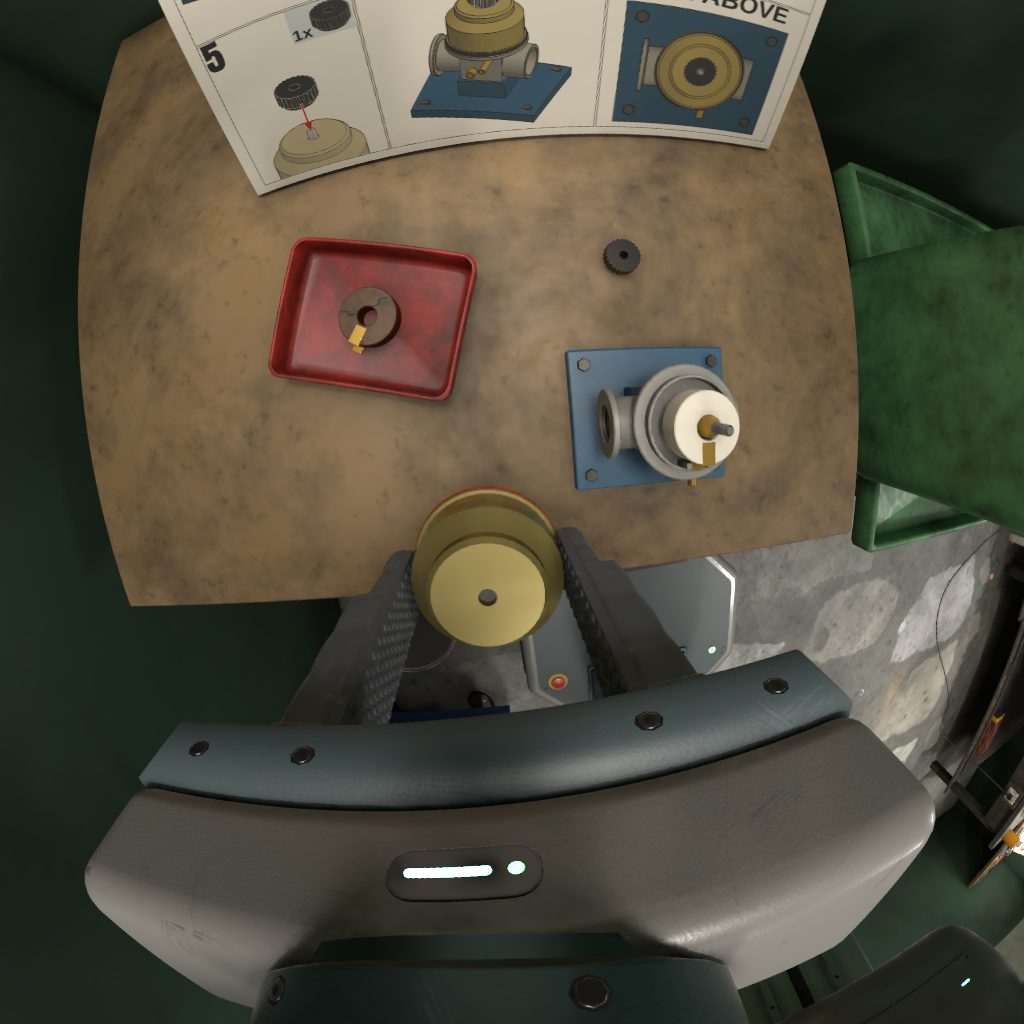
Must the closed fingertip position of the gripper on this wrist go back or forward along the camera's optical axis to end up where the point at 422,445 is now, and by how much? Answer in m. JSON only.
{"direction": "forward", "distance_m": 0.116}

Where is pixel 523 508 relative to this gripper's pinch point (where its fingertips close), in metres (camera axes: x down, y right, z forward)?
(-0.025, 0.016, -0.014)

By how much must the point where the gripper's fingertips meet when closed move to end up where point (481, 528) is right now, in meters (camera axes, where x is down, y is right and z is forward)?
(-0.017, -0.001, -0.032)

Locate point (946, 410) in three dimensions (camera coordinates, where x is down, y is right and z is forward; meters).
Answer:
(-0.092, 0.392, 0.275)

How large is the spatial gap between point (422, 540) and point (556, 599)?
6.0cm

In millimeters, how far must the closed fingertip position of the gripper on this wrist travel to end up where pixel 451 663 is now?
1208

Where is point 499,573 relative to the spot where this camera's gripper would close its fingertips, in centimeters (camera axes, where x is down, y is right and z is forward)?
(-0.1, 0.6, -3.6)

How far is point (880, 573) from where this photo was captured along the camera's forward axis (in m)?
1.35

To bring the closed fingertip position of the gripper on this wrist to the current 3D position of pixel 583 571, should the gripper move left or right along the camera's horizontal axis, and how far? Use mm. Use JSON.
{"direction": "right", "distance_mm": 35}

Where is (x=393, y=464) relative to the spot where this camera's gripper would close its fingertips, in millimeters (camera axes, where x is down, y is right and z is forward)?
(-58, -75, 118)

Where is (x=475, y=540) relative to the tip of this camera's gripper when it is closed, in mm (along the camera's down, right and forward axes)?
(-13, -2, -39)

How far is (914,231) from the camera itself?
37.6 centimetres

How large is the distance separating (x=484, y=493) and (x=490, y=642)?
0.213 ft

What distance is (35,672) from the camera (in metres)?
0.27

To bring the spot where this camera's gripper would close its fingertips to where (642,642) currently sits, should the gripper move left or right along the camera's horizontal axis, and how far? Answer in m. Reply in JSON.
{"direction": "right", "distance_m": 0.043}

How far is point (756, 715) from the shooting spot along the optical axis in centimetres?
6.1

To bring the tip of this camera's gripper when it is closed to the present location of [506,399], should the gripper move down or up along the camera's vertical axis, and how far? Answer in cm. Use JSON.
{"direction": "up", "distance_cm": 10.3}

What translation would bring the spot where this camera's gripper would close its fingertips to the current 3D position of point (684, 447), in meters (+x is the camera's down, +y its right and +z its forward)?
(-0.058, 0.103, 0.025)

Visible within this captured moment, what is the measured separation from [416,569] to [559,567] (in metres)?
0.06

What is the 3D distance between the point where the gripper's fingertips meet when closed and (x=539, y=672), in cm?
91.5
